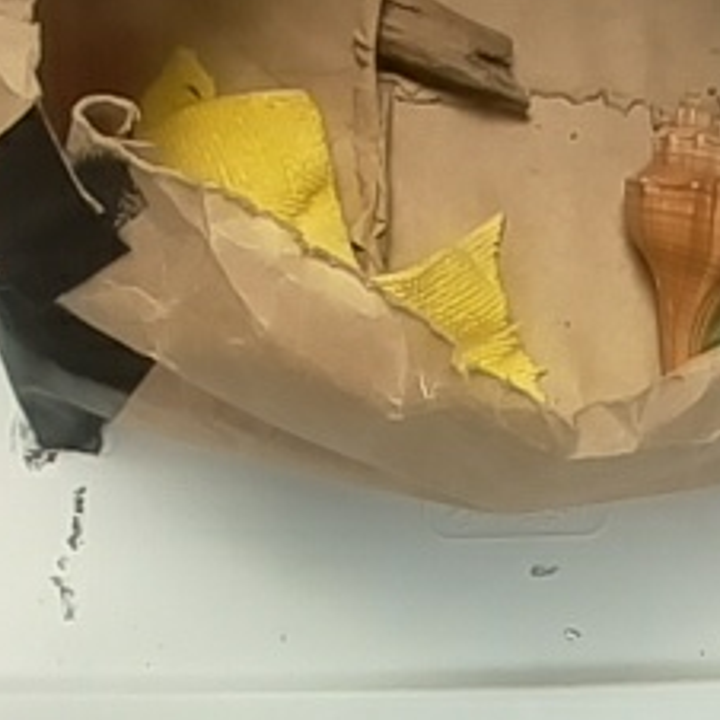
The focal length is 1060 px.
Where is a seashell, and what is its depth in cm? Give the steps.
Pixel: (683, 208)
Endpoints: (667, 124), (719, 324)
Apparent size = √((719 - 667)² + (324 - 124)²) = 207 px
Actual size ≈ 5.8 cm
Distance from the camera = focal length × actual size / apparent size = 1060 × 5.8 / 207 = 29.7 cm
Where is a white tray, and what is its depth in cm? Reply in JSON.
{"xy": [138, 616], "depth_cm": 28.8}
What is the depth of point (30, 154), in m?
0.166
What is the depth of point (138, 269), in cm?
17.8
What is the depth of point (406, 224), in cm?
29.6
